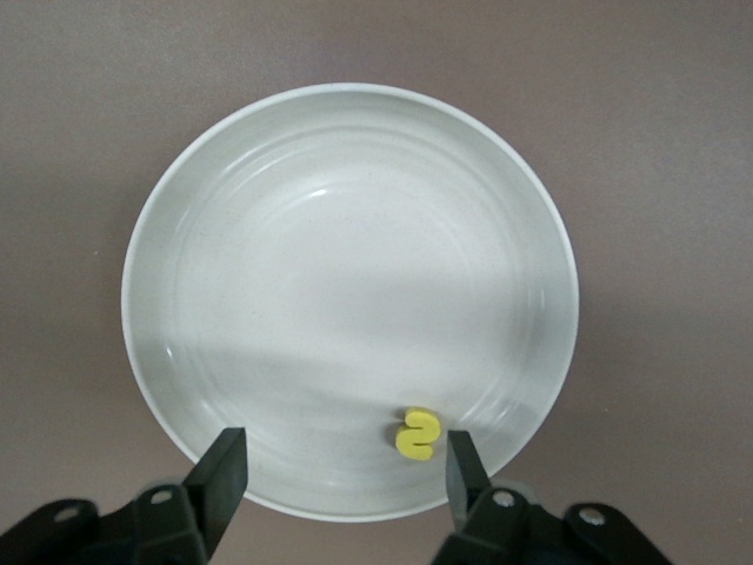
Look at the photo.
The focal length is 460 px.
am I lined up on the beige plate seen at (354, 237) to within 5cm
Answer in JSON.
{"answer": false}
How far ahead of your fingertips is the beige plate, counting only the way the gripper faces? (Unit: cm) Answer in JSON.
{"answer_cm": 5.5}
